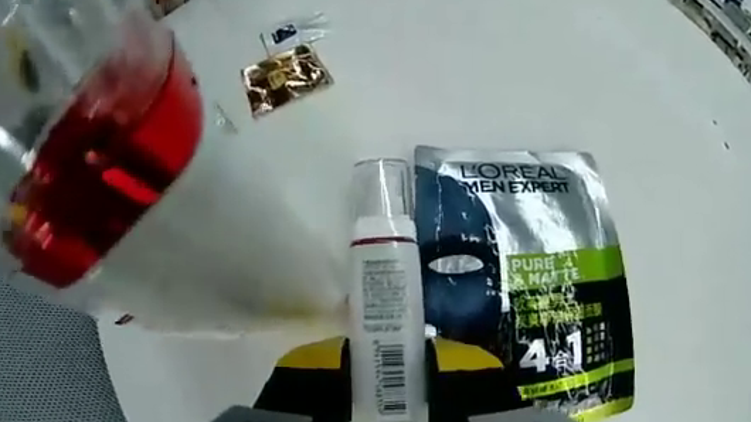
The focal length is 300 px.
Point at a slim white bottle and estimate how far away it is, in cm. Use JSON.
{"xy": [386, 293], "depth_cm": 10.6}
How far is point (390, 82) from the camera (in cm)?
19.3
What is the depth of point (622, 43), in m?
0.229
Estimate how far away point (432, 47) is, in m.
0.210
